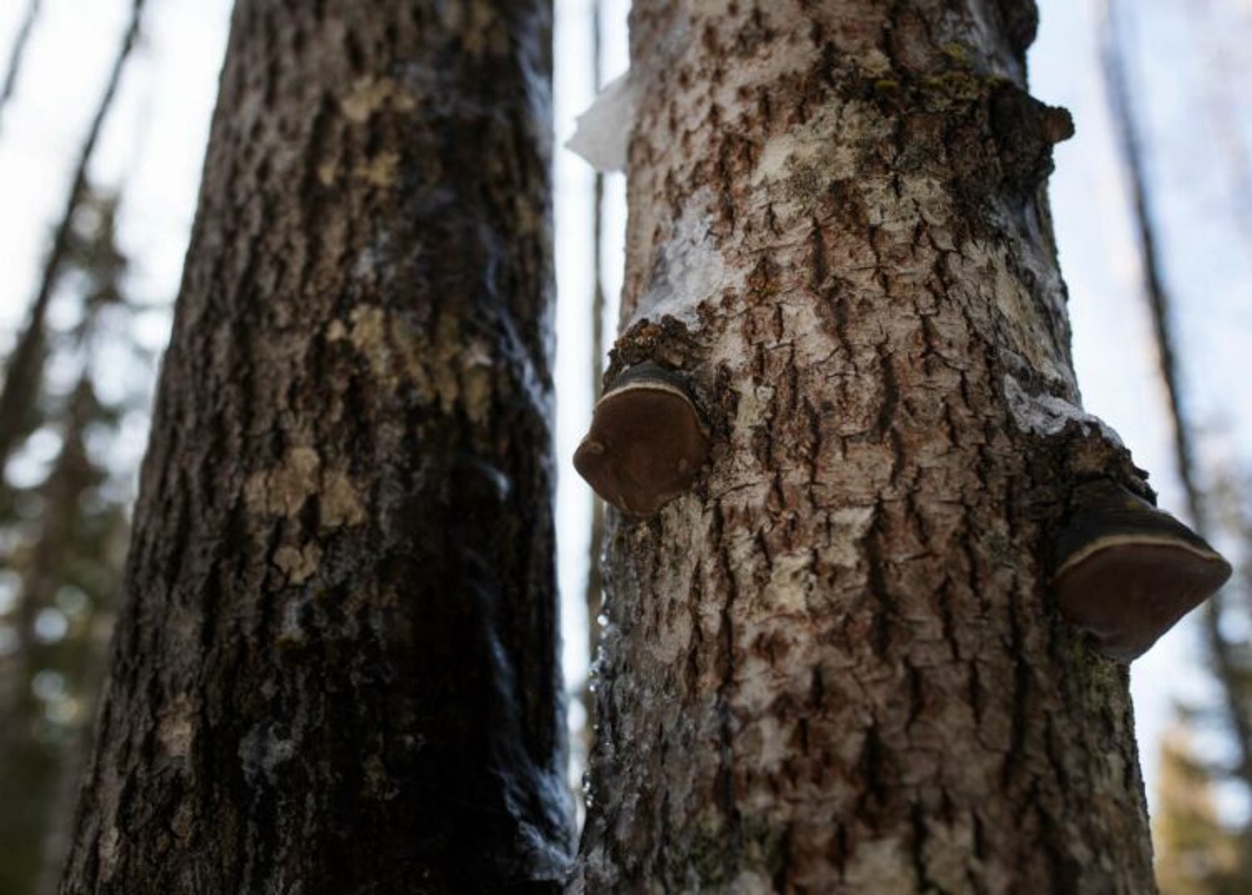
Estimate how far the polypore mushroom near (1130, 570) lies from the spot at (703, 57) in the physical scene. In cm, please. About 53.3 centimetres apart.
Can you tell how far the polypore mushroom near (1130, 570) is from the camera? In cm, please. That's 89.9 centimetres.
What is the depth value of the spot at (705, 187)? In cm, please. It's 112.4 centimetres away.
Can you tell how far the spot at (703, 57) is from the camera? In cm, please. I'd say 119.3 centimetres.
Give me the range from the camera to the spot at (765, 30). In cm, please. 116.2 centimetres, roughly.
